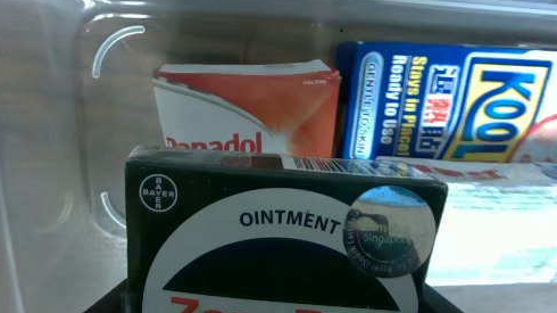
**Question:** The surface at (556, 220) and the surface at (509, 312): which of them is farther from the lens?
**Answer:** The surface at (509, 312).

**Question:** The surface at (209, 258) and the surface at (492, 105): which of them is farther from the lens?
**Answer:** The surface at (492, 105).

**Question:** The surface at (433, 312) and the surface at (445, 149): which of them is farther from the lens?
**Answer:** The surface at (445, 149).

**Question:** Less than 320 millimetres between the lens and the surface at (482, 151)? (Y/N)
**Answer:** Y.

